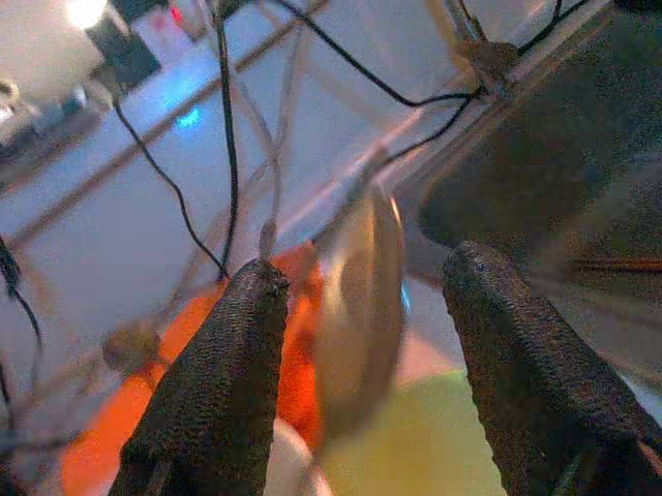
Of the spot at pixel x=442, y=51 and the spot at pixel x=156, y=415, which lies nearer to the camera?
spot at pixel x=156, y=415

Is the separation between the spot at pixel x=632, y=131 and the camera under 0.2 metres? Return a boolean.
False

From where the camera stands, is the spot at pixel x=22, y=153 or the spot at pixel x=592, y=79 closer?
spot at pixel x=22, y=153

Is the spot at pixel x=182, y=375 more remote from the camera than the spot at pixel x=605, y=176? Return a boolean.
False

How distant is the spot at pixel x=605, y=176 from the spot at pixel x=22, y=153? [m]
0.576

